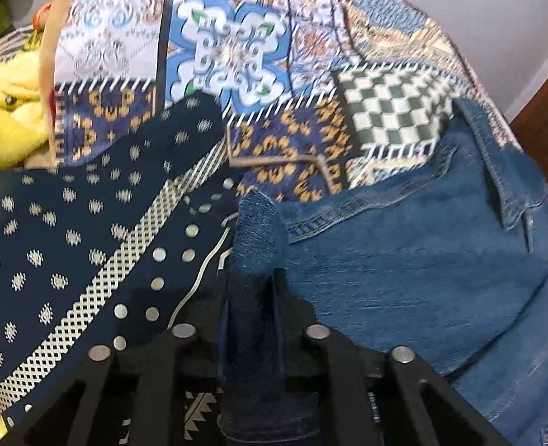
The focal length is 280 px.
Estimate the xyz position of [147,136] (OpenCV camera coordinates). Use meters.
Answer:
(-0.095, -0.065, 0.187)

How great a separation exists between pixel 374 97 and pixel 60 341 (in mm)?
295

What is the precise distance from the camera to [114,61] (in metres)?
0.170

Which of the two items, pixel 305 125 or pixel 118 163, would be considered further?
pixel 305 125

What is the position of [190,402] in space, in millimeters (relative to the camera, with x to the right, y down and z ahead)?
(-41, 93, 116)

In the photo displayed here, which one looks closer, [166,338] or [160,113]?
[166,338]

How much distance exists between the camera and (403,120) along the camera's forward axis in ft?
0.688

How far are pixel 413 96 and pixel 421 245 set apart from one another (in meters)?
0.151

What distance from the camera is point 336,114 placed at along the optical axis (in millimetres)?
220

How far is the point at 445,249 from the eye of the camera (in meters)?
0.145

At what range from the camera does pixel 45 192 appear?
14.4 centimetres

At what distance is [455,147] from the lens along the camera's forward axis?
183mm

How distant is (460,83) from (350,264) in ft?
0.948

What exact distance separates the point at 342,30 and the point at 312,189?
220mm

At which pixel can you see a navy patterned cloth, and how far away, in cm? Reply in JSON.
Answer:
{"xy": [73, 243], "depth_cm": 13.7}

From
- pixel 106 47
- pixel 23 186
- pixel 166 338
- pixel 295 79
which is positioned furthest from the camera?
pixel 295 79

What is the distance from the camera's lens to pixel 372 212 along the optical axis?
6.38 inches

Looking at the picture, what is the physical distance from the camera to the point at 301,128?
8.92 inches
